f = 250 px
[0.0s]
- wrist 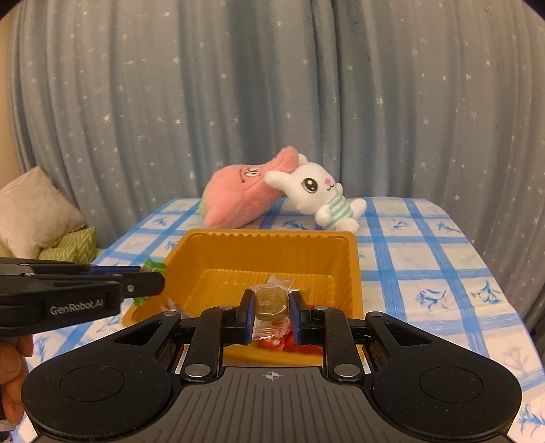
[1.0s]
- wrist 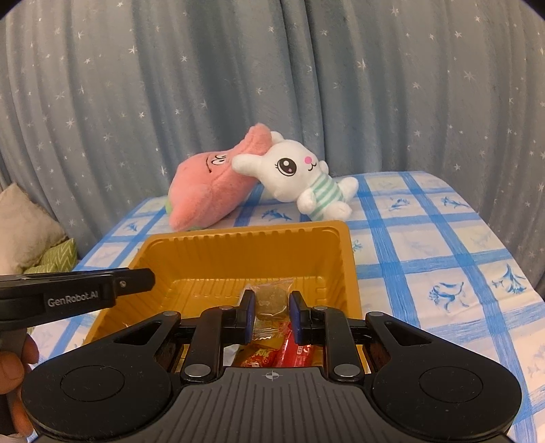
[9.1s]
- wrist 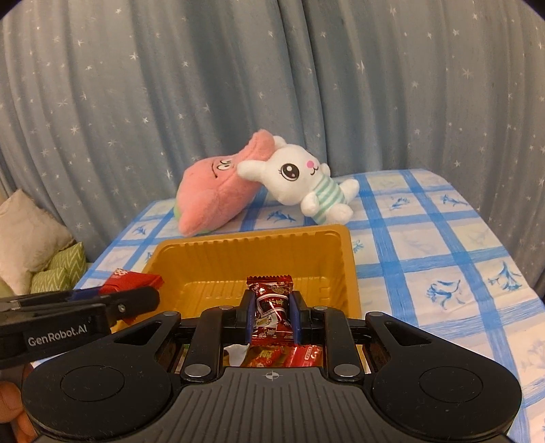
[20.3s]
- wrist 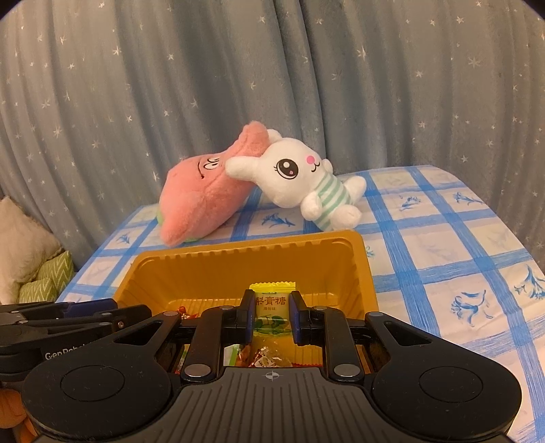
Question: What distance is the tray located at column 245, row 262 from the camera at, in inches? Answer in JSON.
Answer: {"value_in": 11}

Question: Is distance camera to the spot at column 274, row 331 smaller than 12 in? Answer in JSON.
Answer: {"value": true}

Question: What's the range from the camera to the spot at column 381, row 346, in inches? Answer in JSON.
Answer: {"value_in": 3}

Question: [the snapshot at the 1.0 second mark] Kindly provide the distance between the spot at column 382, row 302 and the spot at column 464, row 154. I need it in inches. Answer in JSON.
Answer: {"value_in": 22}

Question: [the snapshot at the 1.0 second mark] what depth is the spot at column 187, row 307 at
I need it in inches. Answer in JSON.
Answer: {"value_in": 12}

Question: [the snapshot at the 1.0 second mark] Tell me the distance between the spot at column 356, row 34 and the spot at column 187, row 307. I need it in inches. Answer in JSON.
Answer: {"value_in": 23}

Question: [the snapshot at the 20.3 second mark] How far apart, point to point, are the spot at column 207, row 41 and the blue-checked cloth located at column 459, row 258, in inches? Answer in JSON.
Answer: {"value_in": 26}

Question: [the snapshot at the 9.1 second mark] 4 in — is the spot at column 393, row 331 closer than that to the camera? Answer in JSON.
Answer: {"value": true}

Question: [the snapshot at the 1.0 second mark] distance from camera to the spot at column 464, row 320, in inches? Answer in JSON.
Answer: {"value_in": 8}

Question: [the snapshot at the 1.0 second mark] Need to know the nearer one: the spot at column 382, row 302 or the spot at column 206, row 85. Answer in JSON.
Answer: {"value": "spot at column 382, row 302"}

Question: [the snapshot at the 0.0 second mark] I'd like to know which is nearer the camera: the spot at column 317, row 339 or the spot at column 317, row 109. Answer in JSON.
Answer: {"value": "spot at column 317, row 339"}

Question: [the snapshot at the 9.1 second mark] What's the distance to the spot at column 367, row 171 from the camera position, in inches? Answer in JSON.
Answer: {"value_in": 23}

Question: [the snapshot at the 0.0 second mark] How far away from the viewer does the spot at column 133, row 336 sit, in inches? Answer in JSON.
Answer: {"value_in": 3}

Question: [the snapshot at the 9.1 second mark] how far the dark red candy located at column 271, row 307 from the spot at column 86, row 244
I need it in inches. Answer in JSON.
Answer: {"value_in": 45}

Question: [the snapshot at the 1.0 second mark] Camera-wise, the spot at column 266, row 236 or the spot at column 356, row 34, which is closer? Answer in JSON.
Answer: {"value": "spot at column 266, row 236"}

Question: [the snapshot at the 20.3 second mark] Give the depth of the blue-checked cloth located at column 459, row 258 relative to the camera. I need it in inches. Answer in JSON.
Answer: {"value_in": 10}

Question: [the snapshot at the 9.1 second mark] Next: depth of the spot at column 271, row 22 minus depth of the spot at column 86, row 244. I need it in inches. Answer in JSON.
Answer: {"value_in": -21}

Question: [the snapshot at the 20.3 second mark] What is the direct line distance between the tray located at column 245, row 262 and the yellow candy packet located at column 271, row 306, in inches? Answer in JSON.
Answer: {"value_in": 5}

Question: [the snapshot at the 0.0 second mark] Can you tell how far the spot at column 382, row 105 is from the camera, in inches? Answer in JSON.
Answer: {"value_in": 20}

